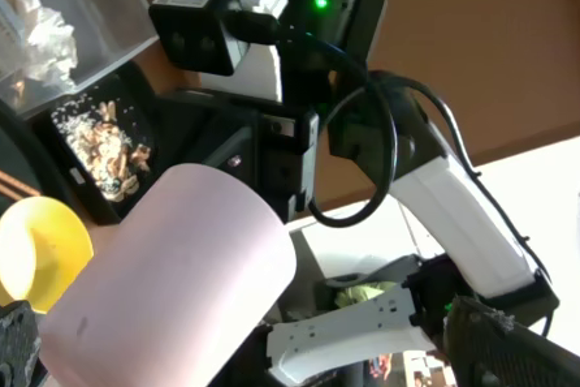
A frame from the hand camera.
- i need the depth for the yellow bowl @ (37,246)
Give it in inches. Round it. Don't use digits.
- Nineteen inches.
- What's the sideways correction so the jaws line up with the yellow bowl? Give it in inches. Round it. Don't use digits.
- Left by nine inches.
